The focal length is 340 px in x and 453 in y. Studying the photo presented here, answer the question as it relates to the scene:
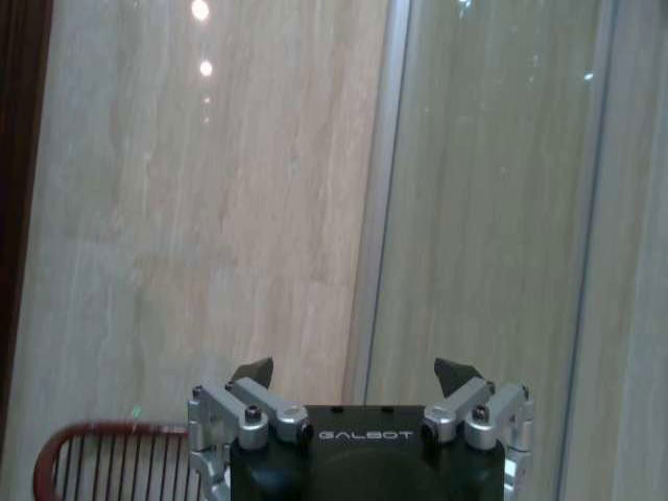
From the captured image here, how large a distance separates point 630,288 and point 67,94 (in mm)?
648

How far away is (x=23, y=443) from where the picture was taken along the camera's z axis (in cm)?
45.4

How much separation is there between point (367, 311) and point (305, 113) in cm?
26.8

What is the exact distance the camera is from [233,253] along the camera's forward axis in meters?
0.533

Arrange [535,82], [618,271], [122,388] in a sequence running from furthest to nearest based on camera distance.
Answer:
[122,388] → [535,82] → [618,271]

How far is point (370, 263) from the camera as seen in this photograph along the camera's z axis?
1.879 ft

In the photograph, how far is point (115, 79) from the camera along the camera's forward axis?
473mm

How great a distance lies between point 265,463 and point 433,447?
0.196 feet

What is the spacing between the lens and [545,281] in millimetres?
315

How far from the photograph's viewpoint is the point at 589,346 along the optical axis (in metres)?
0.275

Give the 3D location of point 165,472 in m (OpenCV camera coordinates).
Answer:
(-0.257, 0.237, 0.506)

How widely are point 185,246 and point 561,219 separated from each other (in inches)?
18.77

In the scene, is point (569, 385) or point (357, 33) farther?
point (357, 33)

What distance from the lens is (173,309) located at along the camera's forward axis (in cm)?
50.8

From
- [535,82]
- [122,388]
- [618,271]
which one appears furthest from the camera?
[122,388]

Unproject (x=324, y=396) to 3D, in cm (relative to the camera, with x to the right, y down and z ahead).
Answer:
(-2.3, 17.7, 58.9)

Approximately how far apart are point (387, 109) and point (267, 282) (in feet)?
0.971

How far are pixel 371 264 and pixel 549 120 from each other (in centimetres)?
30.5

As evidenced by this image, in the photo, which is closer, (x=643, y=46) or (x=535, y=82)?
(x=643, y=46)

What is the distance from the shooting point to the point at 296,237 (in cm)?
56.6

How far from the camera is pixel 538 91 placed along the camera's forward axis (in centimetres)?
34.8

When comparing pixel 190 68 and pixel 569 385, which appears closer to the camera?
pixel 569 385

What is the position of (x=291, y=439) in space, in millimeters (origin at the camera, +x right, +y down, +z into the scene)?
(-17, 49, 124)
